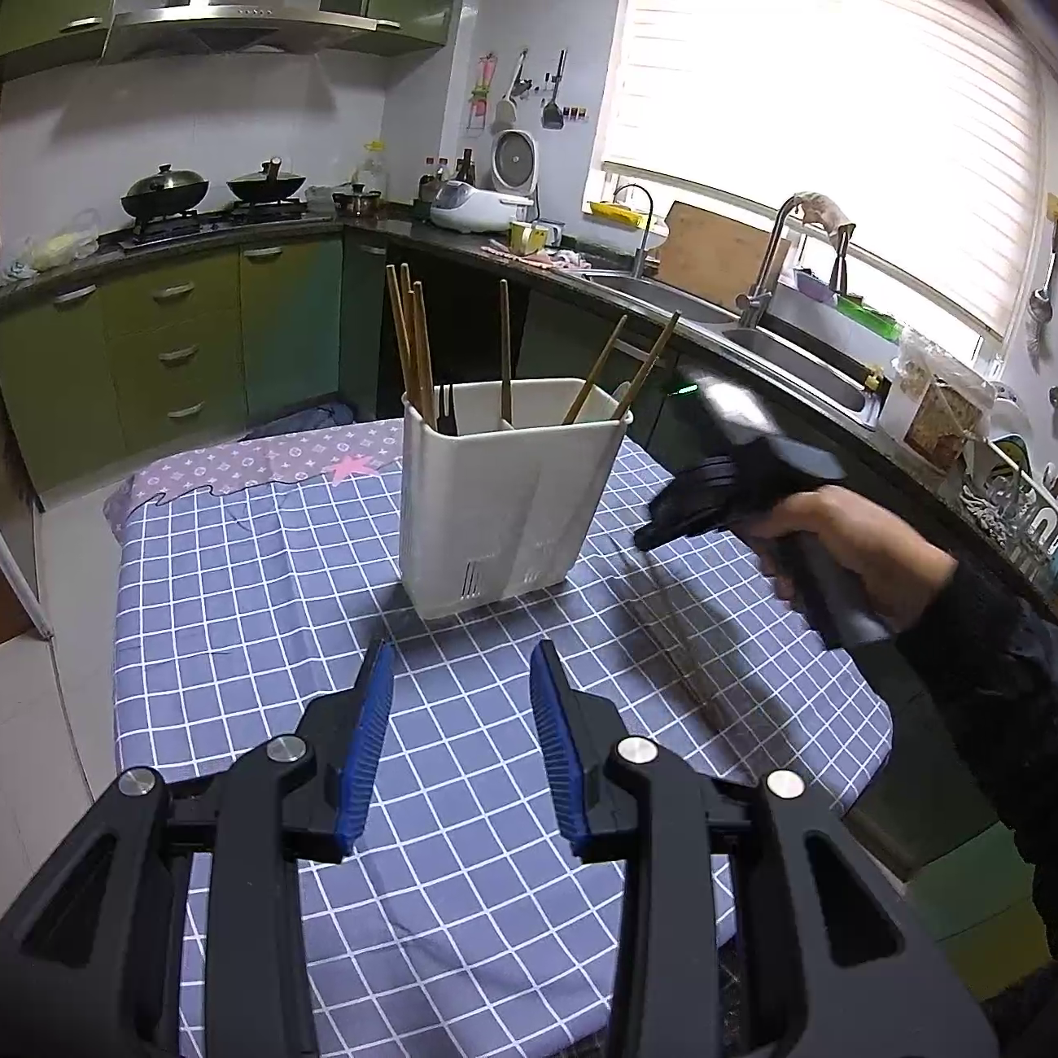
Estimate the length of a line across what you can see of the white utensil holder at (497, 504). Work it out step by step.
True size ≈ 16.2 cm
Opposite edges: (515, 381), (515, 595)
Size in the image = 595 − 381 = 214 px
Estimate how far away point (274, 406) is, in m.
1.838
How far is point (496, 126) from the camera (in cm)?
147.1
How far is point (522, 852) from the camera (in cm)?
24.5
